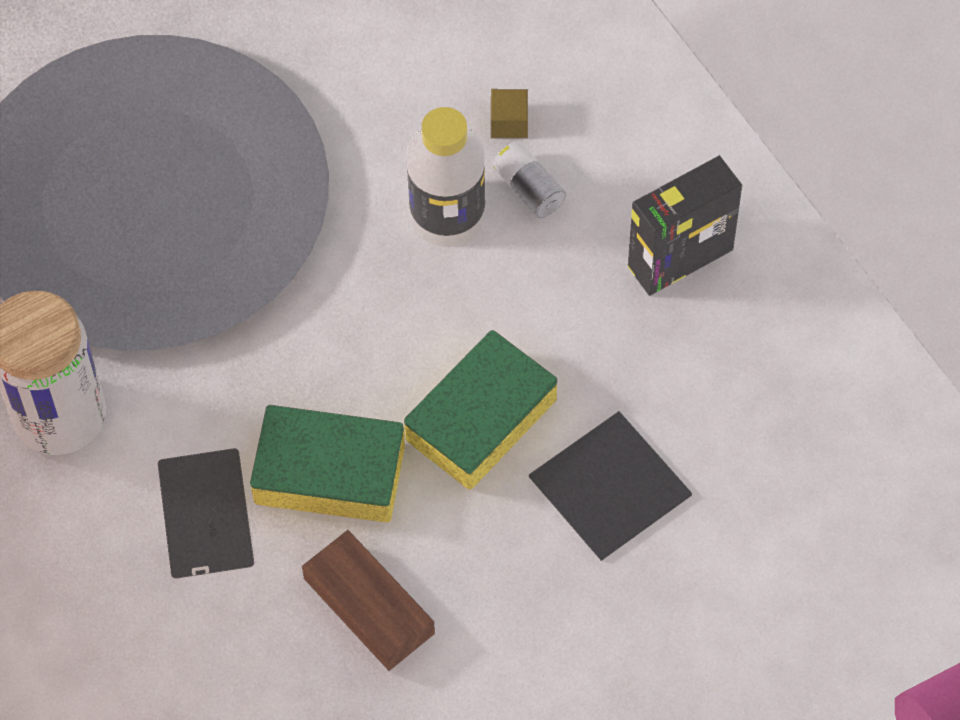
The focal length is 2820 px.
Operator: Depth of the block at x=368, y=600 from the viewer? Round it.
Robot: 1.8 meters
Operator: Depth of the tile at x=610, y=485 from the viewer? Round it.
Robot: 1.8 meters
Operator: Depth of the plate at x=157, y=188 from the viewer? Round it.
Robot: 1.9 meters
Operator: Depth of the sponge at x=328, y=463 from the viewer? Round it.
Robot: 1.8 meters
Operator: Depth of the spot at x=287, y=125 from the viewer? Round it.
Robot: 2.0 meters
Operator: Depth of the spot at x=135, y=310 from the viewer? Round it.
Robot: 1.9 meters
